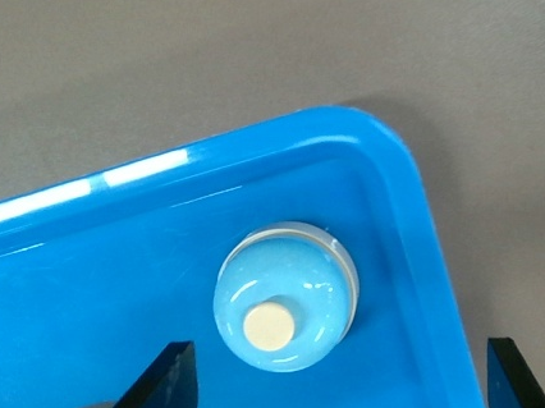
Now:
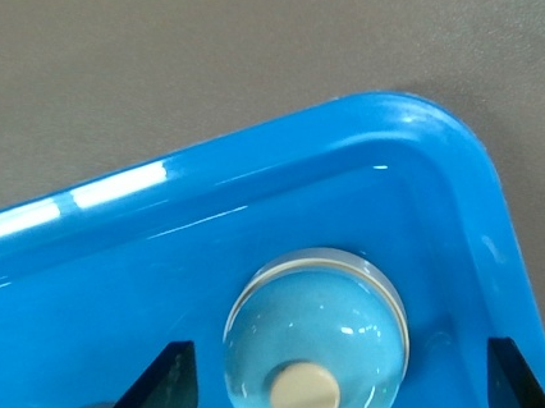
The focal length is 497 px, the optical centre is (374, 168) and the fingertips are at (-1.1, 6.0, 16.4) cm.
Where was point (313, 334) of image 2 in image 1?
[280, 285]
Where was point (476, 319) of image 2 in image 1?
[406, 284]
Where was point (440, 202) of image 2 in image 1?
[382, 192]
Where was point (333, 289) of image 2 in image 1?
[299, 253]
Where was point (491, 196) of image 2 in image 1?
[414, 189]
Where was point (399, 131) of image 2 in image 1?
[348, 136]
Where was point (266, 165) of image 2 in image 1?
[249, 157]
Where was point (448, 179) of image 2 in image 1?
[383, 174]
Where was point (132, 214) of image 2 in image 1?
[148, 191]
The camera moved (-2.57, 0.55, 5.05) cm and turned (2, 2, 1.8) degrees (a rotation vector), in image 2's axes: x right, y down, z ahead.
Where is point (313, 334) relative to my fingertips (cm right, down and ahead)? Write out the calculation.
Same point in image 1: (280, 285)
Lens distortion: small
Corrected for the turn = (280, 285) rotated by (-2, -2, -1.8) degrees = (265, 308)
Parallax in x = 265 - 313 = -48 px
Pixels from centre = 265 - 374 = -109 px
Depth = (focal length × move right - pixels from centre × move ahead) / parallax = (497 × (-2.57) - (-109) × 5.05) / (-48) = (-1277.29 - (-550.45)) / (-48) = -726.84 / (-48) = 15.1 cm
Right of the camera = (x - centre x) × depth / focal length = (313 - 374) × 15.1 / 497 = -1.9 cm
Down from the camera = (y - centre y) × depth / focal length = (334 - 168) × 15.1 / 497 = 5.0 cm
Offset = (right, down, depth) - fingertips = (-1.9, 5.0, 15.1) - (-1.1, 6.0, 16.4) = (-0.8, -1.0, -1.3) cm
If I closed now, would that point be between the fingertips? maybe
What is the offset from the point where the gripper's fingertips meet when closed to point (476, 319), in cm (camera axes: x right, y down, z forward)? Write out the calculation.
Same point in image 1: (406, 284)
Lens distortion: small
Corrected for the turn = (406, 284) rotated by (-2, -2, -1.8) degrees = (393, 301)
Parallax in x = 393 - 476 = -83 px
Pixels from centre = 393 - 374 = 19 px
Depth = (focal length × move right - pixels from centre × move ahead) / parallax = (497 × (-2.57) - 19 × 5.05) / (-83) = (-1277.29 - 95.95) / (-83) = -1373.24 / (-83) = 16.5 cm
Right of the camera = (x - centre x) × depth / focal length = (476 - 374) × 16.5 / 497 = 3.4 cm
Down from the camera = (y - centre y) × depth / focal length = (319 - 168) × 16.5 / 497 = 5.0 cm
Offset = (right, down, depth) - fingertips = (3.4, 5.0, 16.5) - (-1.1, 6.0, 16.4) = (4.5, -1.0, 0.1) cm
If I closed now, would that point be between the fingertips? maybe
